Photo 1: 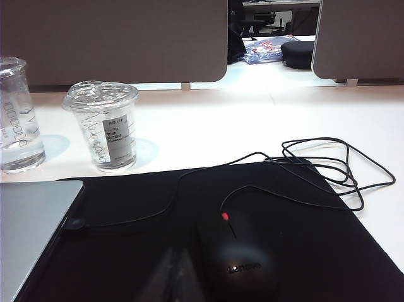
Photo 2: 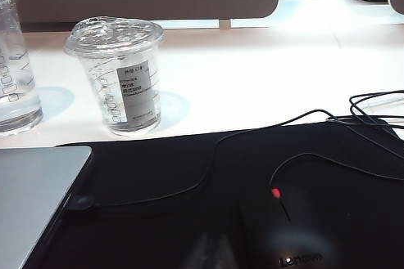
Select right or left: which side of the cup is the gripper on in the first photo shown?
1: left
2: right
2
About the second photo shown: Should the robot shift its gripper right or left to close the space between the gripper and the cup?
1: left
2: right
1
